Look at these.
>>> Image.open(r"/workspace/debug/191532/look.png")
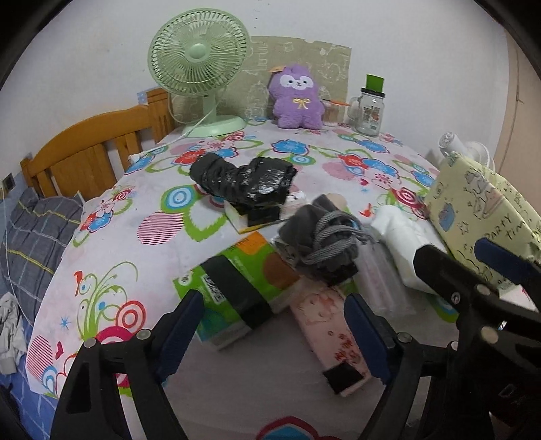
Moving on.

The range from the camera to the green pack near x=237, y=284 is twelve centimetres.
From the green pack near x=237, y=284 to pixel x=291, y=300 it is four centimetres.
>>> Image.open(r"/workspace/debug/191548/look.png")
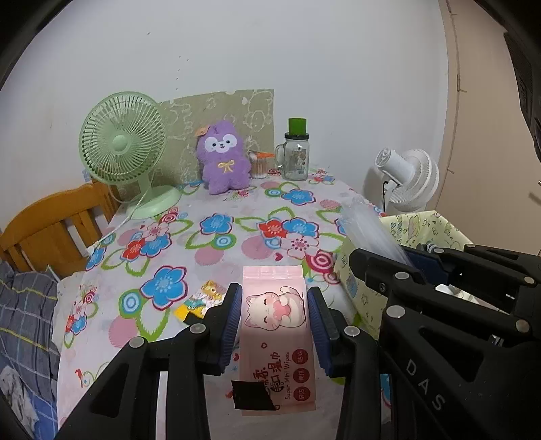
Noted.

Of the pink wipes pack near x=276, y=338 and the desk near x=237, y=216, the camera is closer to the pink wipes pack.
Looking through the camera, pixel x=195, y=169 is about sixty-three centimetres away.
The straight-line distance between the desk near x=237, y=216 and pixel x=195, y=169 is thirty centimetres.
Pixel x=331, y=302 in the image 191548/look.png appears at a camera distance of twenty-seven centimetres.
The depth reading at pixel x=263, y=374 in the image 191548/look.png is nine centimetres.
